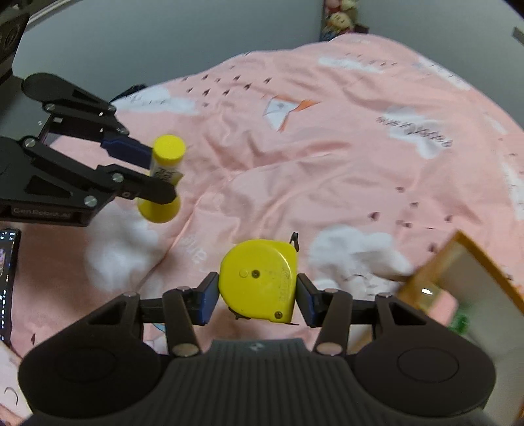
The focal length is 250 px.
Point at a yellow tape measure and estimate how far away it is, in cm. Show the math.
Position in the image: (260, 280)
Edge pixels: (255, 319), (259, 239)
Span in the image = sqrt((259 - 255)^2 + (319 - 239)^2) = 80 px
Actual span: about 4.4 cm
Depth = focal length * actual span / span in the image = 250 * 4.4 / 80 = 13.8 cm
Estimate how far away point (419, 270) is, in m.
0.256
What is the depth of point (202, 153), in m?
0.342
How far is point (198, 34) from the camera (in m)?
1.028
